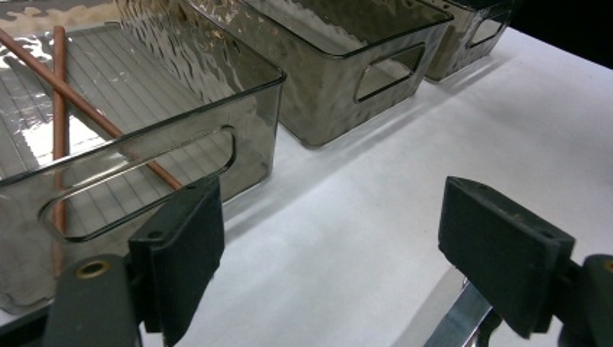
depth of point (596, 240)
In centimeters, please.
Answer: 22.0 centimeters
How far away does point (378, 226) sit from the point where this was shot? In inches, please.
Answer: 7.9 inches
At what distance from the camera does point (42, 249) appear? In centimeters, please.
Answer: 12.1 centimeters
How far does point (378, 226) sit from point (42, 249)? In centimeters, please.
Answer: 16.9 centimeters
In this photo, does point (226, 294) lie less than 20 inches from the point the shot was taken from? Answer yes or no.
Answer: Yes
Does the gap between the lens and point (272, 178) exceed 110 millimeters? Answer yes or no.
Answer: Yes
